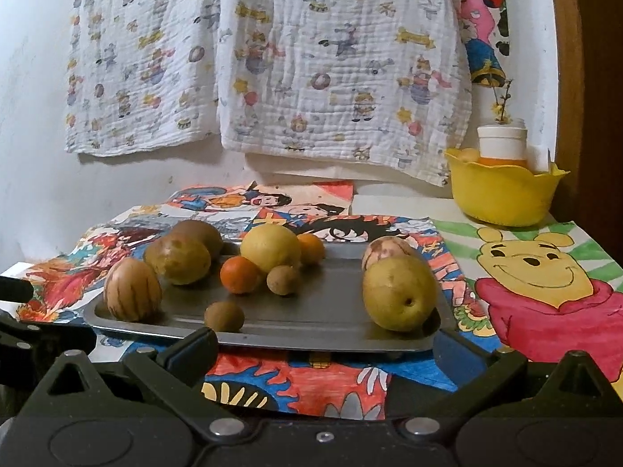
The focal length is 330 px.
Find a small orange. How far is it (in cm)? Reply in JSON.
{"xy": [240, 276], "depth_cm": 28.9}
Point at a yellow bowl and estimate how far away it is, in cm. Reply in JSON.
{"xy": [496, 195], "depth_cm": 43.1}
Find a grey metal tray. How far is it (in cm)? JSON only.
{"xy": [327, 318], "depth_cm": 26.2}
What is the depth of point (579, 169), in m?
0.422
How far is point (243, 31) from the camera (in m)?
0.504
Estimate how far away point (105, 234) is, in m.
0.414
